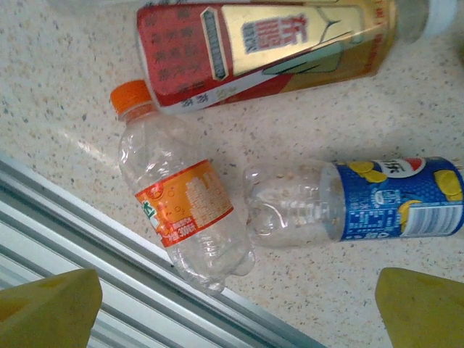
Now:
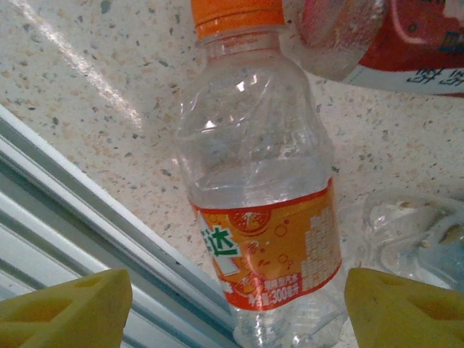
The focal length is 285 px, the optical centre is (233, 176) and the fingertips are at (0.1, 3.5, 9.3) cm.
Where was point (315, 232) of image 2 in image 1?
[192, 191]
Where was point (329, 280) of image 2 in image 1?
[217, 221]
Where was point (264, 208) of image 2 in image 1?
[159, 183]
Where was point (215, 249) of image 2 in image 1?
[147, 215]
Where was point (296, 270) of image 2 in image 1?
[189, 215]
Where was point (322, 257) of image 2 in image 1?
[203, 205]
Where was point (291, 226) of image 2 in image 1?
[175, 190]
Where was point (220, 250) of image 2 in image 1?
[149, 214]
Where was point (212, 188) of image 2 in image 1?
[135, 182]
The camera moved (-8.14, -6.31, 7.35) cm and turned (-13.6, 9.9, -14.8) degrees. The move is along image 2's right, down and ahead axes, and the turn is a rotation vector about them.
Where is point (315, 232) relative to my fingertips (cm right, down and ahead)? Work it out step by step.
Same point in image 1: (192, 191)
Lens distortion: small
Without the rotation = (192, 191) rotated by (13.6, -9.9, 14.8) degrees = (145, 104)
Shift in x = 145 - 315 = -170 px
Pixels from centre = 145 - 233 = -88 px
Depth = (focal length · move right - pixels from centre · move ahead) / shift = (285 · (-8.14) - (-88) · 7.35) / (-170) = (-2319.9 - (-646.8)) / (-170) = -1673.1 / (-170) = 9.8 cm
Right of the camera = (x - centre x) · depth / focal length = (315 - 233) · 9.8 / 285 = 2.8 cm
Down from the camera = (y - centre y) · depth / focal length = (232 - 176) · 9.8 / 285 = 1.9 cm
From the fingertips = (right, down, depth) - fingertips = (2.8, 1.9, 9.8) - (0.1, 3.5, 9.3) = (2.7, -1.6, 0.5) cm
Between the fingers? maybe
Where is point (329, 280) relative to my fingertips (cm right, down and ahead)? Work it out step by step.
Same point in image 1: (217, 221)
Lens distortion: small
Without the rotation = (217, 221) rotated by (13.6, -9.9, 14.8) degrees = (165, 142)
Shift in x = 165 - 329 = -164 px
Pixels from centre = 165 - 233 = -68 px
Depth = (focal length · move right - pixels from centre · move ahead) / shift = (285 · (-8.14) - (-68) · 7.35) / (-164) = (-2319.9 - (-499.8)) / (-164) = -1820.1 / (-164) = 11.1 cm
Right of the camera = (x - centre x) · depth / focal length = (329 - 233) · 11.1 / 285 = 3.7 cm
Down from the camera = (y - centre y) · depth / focal length = (280 - 176) · 11.1 / 285 = 4.1 cm
From the fingertips = (right, down, depth) - fingertips = (3.7, 4.1, 11.1) - (0.1, 3.5, 9.3) = (3.6, 0.6, 1.8) cm
Between the fingers? maybe
